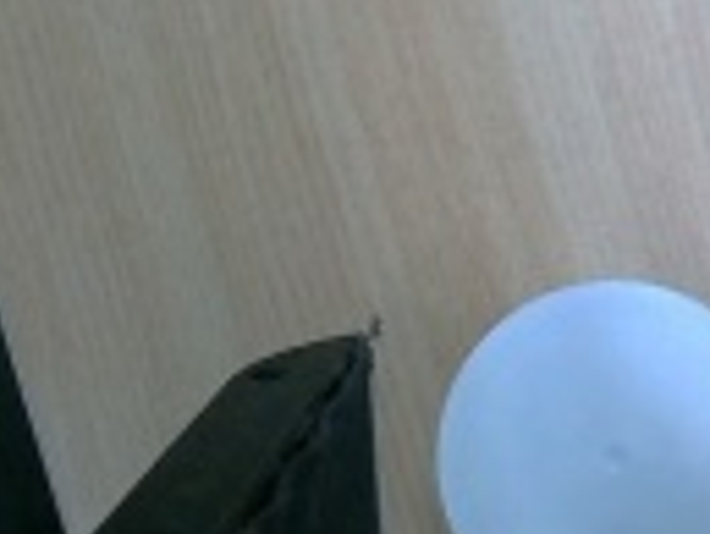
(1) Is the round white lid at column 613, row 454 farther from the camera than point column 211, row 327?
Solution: No.
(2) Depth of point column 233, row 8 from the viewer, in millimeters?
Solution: 201 mm.
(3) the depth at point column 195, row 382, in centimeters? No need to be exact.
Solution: 20 cm.
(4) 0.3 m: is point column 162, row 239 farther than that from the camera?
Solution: No.
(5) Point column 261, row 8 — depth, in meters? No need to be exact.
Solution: 0.20 m.
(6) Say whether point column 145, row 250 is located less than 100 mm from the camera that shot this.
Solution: No.
